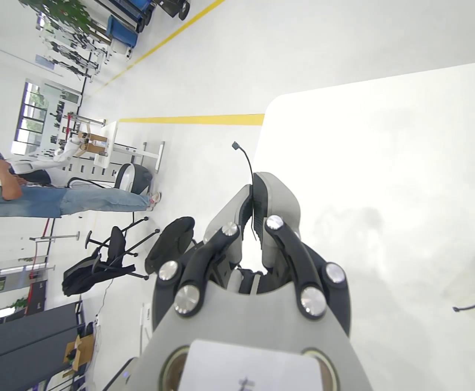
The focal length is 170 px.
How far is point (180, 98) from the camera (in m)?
2.347
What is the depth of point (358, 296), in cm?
30.5
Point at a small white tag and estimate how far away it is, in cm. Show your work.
Position in the image: (215, 366)
Endpoints: (185, 365), (318, 365)
Size in the image = 318 − 185 = 133 px
Actual size ≈ 3.5 cm
Distance = focal length × actual size / size in the image = 170 × 3.5 / 133 = 4.5 cm
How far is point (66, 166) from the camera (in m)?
2.456
